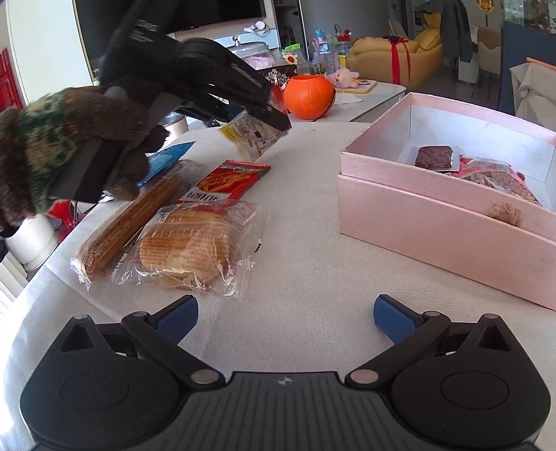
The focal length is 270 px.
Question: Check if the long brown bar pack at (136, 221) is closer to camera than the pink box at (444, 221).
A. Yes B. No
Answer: B

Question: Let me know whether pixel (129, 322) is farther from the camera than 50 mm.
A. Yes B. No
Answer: A

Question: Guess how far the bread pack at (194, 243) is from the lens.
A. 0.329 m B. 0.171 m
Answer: B

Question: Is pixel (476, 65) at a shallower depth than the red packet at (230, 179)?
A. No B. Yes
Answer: A

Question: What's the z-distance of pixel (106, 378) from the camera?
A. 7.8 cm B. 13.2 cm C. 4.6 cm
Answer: C

